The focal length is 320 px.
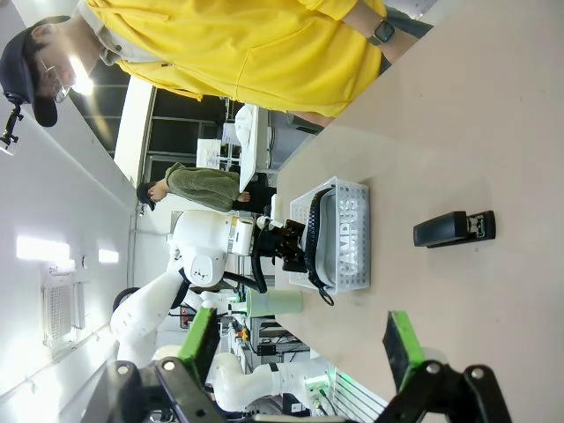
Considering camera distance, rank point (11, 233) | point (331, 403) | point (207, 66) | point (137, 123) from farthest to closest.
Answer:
point (137, 123) → point (11, 233) → point (331, 403) → point (207, 66)

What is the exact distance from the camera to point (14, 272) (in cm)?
175.0

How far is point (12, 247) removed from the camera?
176.5 centimetres

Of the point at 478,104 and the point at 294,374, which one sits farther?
the point at 294,374

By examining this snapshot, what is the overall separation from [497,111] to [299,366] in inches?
32.77

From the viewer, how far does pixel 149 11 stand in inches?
15.57

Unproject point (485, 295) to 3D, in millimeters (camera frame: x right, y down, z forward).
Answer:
(235, 83, 301)

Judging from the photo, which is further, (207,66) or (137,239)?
(137,239)

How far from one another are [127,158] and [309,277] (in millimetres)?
4078

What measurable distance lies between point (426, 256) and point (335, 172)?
30.5 cm

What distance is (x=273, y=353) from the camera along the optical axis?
175.4 centimetres

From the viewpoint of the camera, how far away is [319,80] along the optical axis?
0.54 meters

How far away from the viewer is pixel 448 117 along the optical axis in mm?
355

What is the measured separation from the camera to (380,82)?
48.8 centimetres

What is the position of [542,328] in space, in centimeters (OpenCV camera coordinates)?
(26.2, 10.5, 22.3)

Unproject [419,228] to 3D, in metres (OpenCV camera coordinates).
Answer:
(0.165, 0.008, 0.346)

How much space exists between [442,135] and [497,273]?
7.32 inches

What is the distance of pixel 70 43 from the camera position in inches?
16.77

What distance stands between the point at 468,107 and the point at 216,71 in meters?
0.40

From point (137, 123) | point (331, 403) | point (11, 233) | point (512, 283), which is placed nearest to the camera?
point (512, 283)

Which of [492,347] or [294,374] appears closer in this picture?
[492,347]

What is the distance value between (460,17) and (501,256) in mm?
306

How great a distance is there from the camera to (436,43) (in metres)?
0.36
